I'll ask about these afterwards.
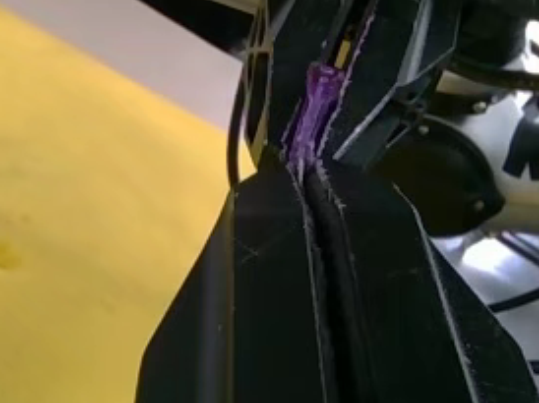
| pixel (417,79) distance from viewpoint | 5.1 inches. |
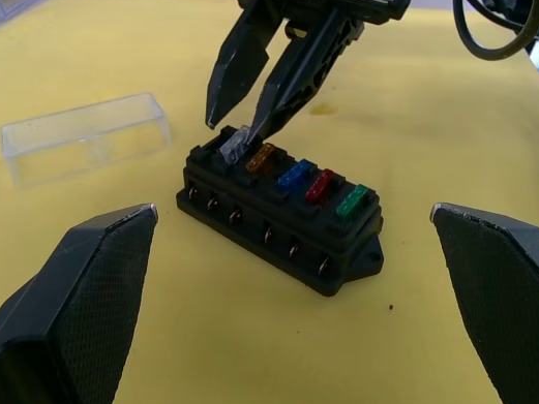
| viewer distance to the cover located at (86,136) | 9.1 inches. |
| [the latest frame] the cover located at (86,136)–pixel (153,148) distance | 1.5 inches. |
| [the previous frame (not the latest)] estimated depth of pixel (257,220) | 3.0 inches. |
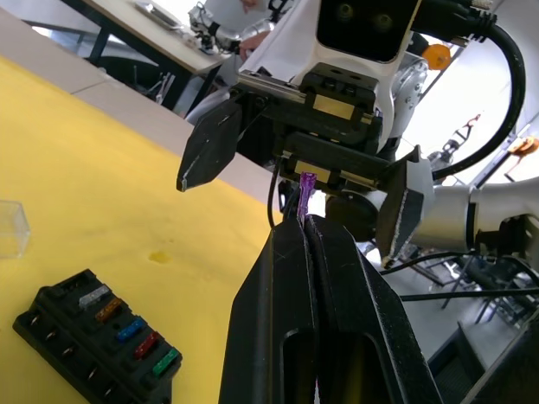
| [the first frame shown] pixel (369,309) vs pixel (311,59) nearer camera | Pixel (369,309). |
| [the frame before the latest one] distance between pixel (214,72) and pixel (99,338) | 5.9 inches. |
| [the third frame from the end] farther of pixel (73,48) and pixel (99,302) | Pixel (73,48). |
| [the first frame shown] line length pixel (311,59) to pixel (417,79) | 0.7 inches. |
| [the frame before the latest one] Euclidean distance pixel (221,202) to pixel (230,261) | 1.1 inches. |
